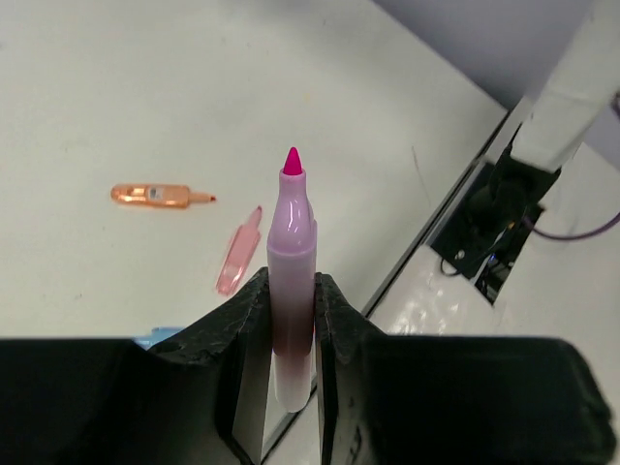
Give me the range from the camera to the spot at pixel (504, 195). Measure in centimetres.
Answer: Somewhere near 44.9 centimetres.
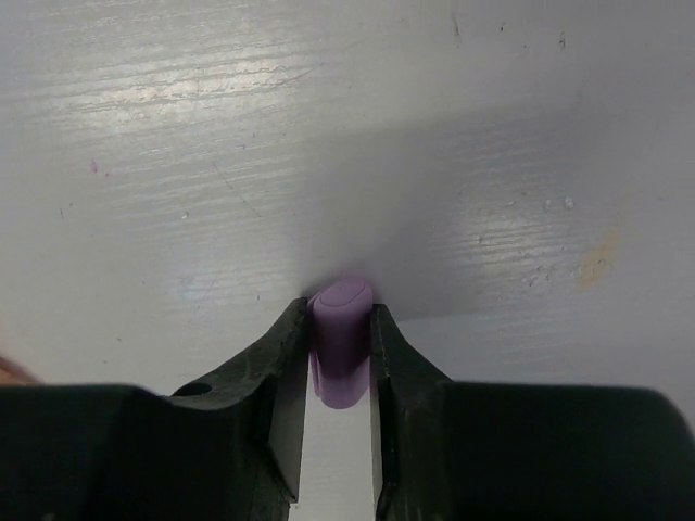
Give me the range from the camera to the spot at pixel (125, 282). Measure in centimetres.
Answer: Somewhere near 14.9 centimetres.
